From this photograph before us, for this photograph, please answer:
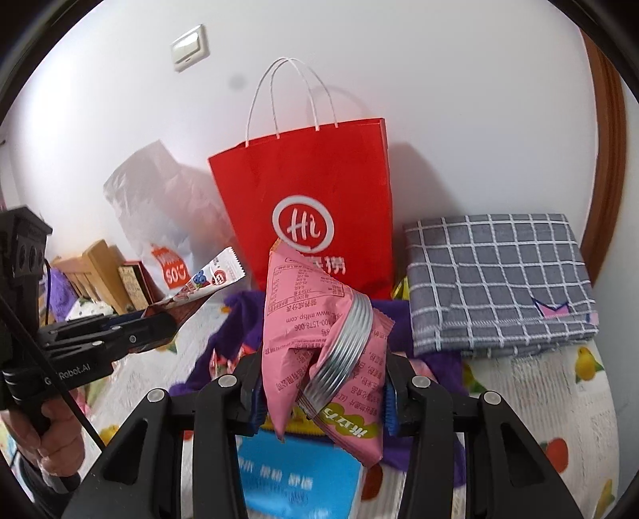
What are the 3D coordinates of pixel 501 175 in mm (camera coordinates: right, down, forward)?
(302, -164, 316)

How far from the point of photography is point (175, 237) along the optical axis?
33.3 cm

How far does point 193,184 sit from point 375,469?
47.7 centimetres

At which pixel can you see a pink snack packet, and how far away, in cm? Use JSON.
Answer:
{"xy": [304, 319], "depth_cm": 8.9}

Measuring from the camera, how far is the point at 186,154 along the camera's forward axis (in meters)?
0.420

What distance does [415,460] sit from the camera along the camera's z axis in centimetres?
4.6

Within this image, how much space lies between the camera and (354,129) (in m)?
0.229

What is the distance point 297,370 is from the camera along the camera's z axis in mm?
81

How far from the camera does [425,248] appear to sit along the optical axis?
0.362 metres

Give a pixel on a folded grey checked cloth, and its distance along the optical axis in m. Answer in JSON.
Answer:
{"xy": [499, 280], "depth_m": 0.297}

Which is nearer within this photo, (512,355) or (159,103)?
(512,355)

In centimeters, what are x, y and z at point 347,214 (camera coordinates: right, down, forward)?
(2.8, -6.9, 29.3)

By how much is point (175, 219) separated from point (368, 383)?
0.363 meters

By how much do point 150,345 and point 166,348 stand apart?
0.313m

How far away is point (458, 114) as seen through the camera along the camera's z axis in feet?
0.930

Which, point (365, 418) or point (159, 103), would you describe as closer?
point (365, 418)

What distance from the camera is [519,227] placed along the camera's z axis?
317 mm

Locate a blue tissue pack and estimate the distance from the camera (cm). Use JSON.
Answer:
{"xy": [296, 479], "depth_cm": 15.6}

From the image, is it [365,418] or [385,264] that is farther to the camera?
[385,264]

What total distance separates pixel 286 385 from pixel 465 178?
1.351 ft
